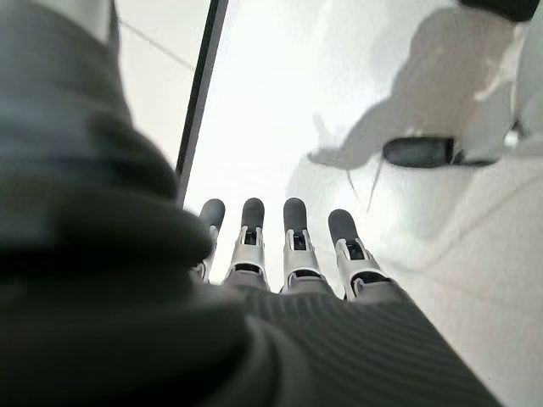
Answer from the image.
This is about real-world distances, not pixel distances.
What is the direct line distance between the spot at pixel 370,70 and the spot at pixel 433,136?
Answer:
Approx. 17.8 cm.
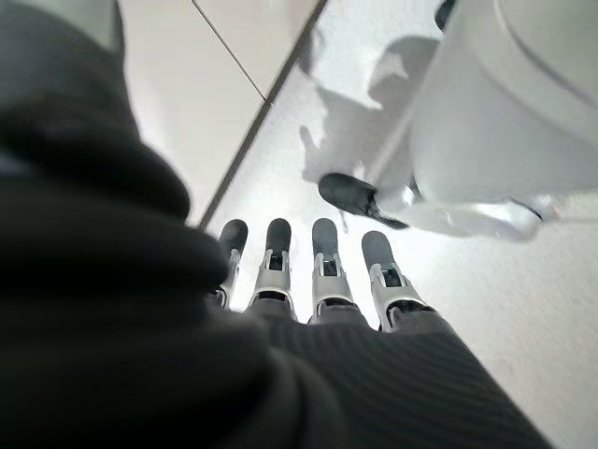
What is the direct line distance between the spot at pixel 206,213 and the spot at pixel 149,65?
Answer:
Approx. 28.5 cm.
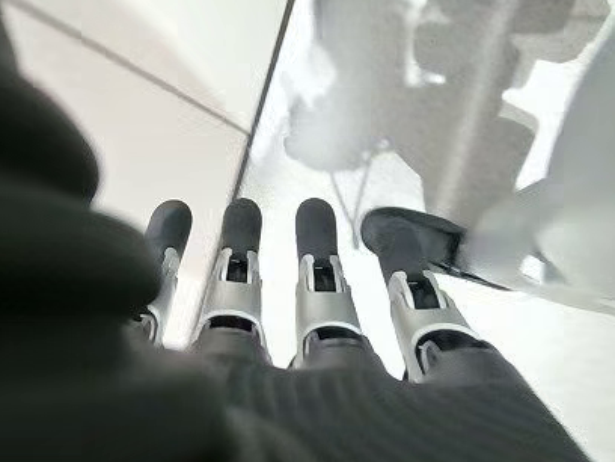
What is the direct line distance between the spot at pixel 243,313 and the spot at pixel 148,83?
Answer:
Approx. 24.4 cm.
